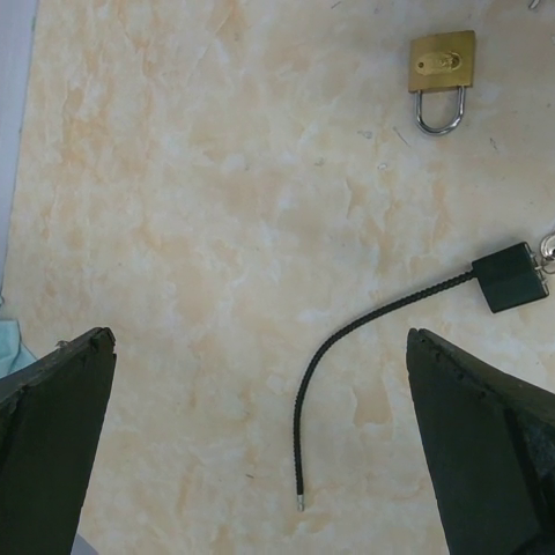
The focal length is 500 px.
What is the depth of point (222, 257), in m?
0.415
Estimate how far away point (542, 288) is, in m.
0.273
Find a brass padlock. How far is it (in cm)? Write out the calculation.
Pixel: (443, 52)
Edge pixels: (442, 34), (442, 134)
Apparent size = 134 - 34 = 100 px
True size ≈ 5.8 cm
Distance from the camera = focal length × true size / apparent size = 500 × 5.8 / 100 = 29.0 cm
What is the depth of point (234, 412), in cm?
42.5
